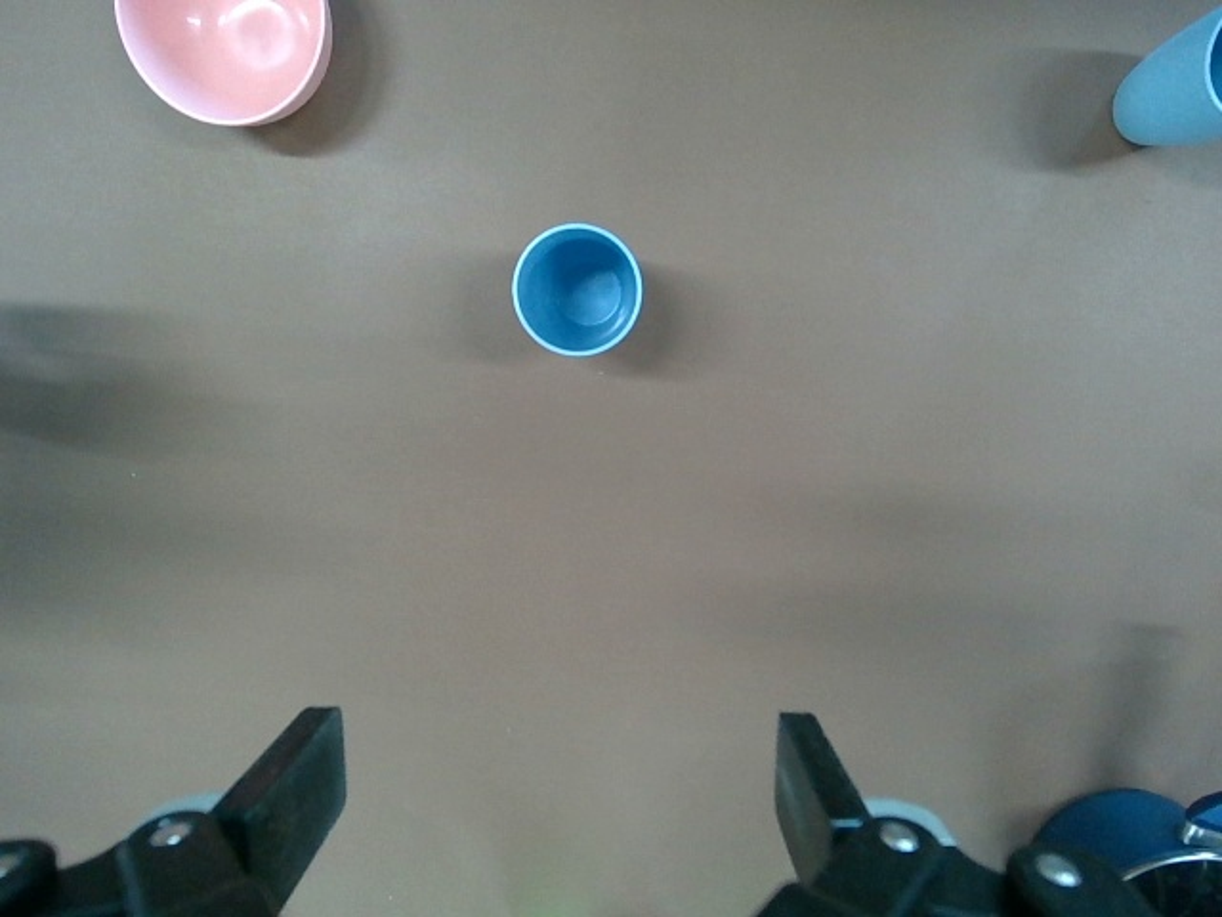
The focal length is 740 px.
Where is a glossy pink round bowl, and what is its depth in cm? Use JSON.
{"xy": [222, 54], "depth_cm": 50.6}
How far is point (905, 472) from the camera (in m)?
0.57
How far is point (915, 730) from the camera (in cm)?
61.6
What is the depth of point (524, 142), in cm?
52.7
